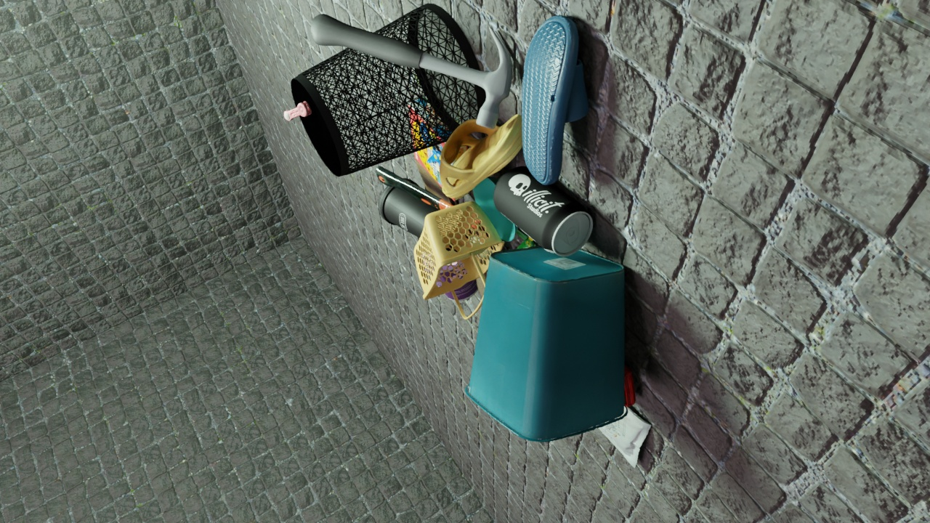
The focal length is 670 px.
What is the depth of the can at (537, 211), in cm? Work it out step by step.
Edge pixels: (501, 174), (583, 246)
Actual span ~ 15.6 cm
Span in pixels = sqrt((583 - 501)**2 + (246 - 174)**2) = 109 px
Distance = focal length * actual span / span in pixels = 670 * 15.6 / 109 = 95.9 cm
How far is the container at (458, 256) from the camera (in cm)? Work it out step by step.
Edge pixels: (455, 205), (455, 294)
Actual span ~ 15.4 cm
Span in pixels = 294 - 205 = 89 px
Distance = focal length * actual span / span in pixels = 670 * 15.4 / 89 = 115.9 cm
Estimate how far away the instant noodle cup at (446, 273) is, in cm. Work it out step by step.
Edge pixels: (417, 272), (477, 272)
Actual span ~ 12.9 cm
Span in pixels = 477 - 417 = 60 px
Distance = focal length * actual span / span in pixels = 670 * 12.9 / 60 = 144.1 cm
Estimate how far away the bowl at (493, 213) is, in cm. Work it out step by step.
Edge pixels: (480, 182), (508, 241)
Actual span ~ 10.8 cm
Span in pixels = sqrt((508 - 480)**2 + (241 - 182)**2) = 65 px
Distance = focal length * actual span / span in pixels = 670 * 10.8 / 65 = 111.3 cm
